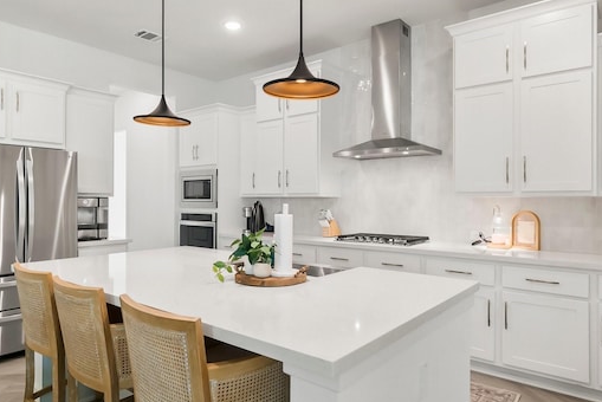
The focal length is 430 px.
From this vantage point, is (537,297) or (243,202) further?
(243,202)

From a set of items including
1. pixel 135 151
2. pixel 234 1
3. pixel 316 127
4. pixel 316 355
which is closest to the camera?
pixel 316 355

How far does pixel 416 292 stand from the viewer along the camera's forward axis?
1.81 m

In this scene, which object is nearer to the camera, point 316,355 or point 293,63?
point 316,355

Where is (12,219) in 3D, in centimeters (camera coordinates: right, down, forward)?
(-232, 14, 349)

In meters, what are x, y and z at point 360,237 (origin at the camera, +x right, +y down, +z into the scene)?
(0.55, 0.33, 4.03)

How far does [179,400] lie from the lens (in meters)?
1.35

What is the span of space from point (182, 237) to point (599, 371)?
4271 mm

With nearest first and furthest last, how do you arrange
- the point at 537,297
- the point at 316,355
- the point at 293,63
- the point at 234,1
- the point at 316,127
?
the point at 316,355, the point at 537,297, the point at 234,1, the point at 316,127, the point at 293,63

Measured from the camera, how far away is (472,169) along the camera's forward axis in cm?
331

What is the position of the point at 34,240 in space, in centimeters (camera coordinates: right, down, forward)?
(-221, 33, 362)

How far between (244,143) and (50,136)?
199cm

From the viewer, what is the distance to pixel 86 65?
15.0 feet

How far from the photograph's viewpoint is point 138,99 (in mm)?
6402

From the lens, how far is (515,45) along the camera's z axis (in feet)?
10.1

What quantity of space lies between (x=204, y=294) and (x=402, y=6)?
3.03 meters

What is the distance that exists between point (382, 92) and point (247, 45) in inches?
62.9

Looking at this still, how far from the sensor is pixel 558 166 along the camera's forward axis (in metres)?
2.92

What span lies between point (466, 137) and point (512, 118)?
1.16ft

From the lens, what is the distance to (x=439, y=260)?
130 inches

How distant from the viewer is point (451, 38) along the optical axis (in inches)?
151

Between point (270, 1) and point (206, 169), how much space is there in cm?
216

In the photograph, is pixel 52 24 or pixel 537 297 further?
pixel 52 24
